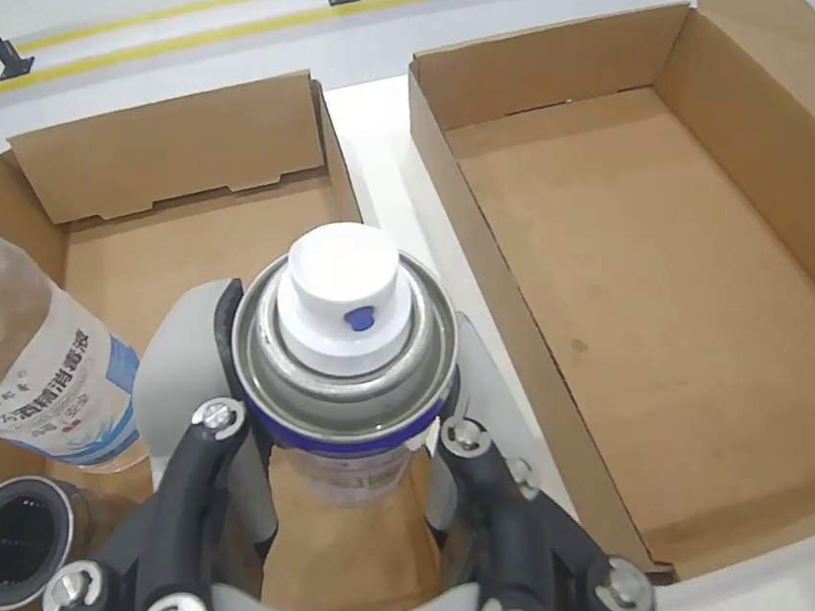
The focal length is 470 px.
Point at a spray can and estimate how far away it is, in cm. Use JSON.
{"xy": [345, 332], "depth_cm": 8.9}
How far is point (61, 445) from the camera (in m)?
0.20
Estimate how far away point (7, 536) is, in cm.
18.7
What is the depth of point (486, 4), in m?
1.84
